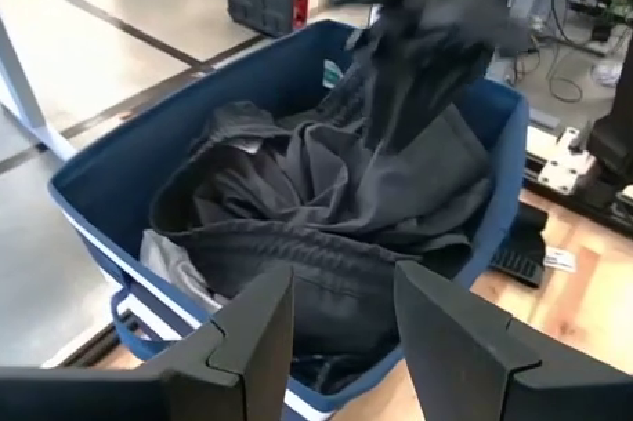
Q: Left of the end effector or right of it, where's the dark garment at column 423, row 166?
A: Right
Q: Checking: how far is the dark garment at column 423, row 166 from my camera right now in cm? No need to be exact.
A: 36 centimeters
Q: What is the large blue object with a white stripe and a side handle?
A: A fabric bin
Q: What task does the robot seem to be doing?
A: Sorting laundry
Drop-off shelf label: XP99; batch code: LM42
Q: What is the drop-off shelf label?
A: XP99
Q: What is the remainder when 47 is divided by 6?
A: The remainder is 5.
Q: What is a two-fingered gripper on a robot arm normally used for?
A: Grasping and moving objects
